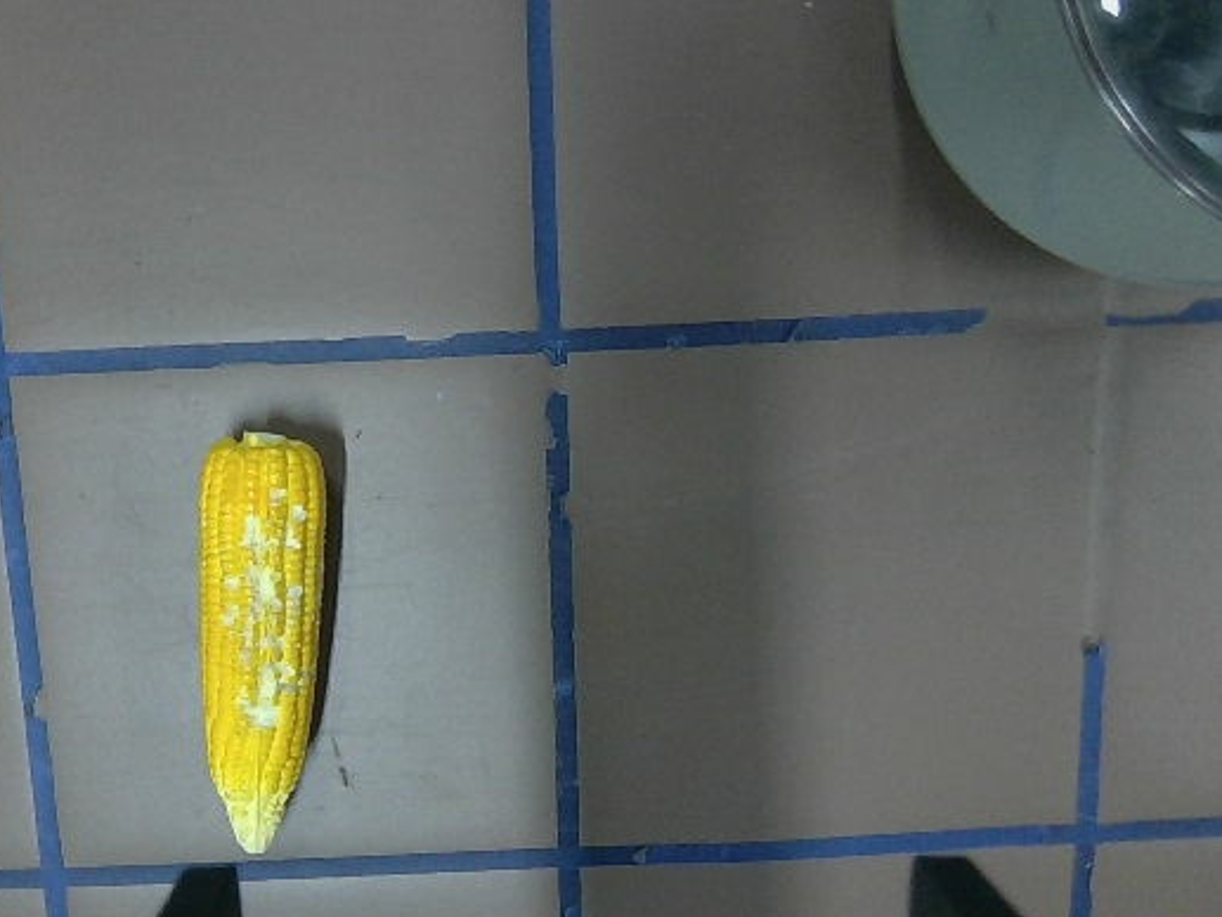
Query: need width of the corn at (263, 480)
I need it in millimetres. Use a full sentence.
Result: In reality, the corn at (263, 480) is 47 mm wide.
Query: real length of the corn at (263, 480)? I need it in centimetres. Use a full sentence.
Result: Measured end to end, the corn at (263, 480) is approximately 18.5 cm.
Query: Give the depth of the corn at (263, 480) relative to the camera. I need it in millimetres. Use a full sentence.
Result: The corn at (263, 480) lies at roughly 437 mm from the camera.
